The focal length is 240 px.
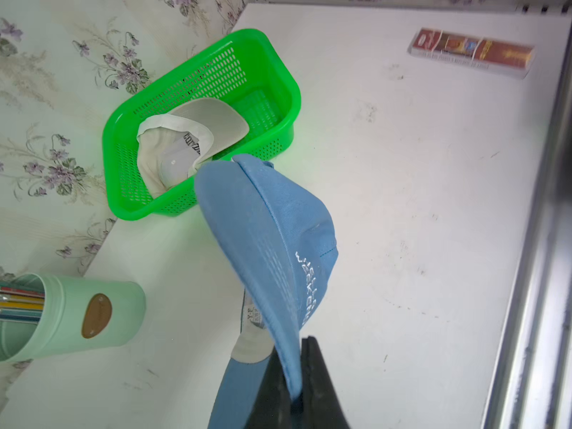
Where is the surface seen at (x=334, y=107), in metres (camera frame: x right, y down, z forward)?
(0.097, -0.199, 0.473)

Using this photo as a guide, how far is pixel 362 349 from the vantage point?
335 mm

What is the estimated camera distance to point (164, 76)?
49.8 centimetres

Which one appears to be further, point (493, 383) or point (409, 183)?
point (409, 183)

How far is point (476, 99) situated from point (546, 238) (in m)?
0.233

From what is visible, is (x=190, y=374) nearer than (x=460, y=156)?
No

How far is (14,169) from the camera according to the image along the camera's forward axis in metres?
0.428

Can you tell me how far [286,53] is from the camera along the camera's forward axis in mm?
559

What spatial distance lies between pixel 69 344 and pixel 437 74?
28.38 inches

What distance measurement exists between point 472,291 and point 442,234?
80 millimetres

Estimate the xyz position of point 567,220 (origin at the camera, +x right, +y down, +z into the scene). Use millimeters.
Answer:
(380, 8, 304)

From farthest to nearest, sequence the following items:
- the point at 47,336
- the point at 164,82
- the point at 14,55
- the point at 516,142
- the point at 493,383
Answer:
1. the point at 164,82
2. the point at 14,55
3. the point at 516,142
4. the point at 47,336
5. the point at 493,383

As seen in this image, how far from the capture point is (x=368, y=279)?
0.360m

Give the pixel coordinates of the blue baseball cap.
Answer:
[267,229]

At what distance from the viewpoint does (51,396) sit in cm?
46.2

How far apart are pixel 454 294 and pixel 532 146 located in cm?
24.9

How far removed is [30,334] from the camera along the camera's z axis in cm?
35.4

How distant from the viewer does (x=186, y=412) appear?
38.2 cm
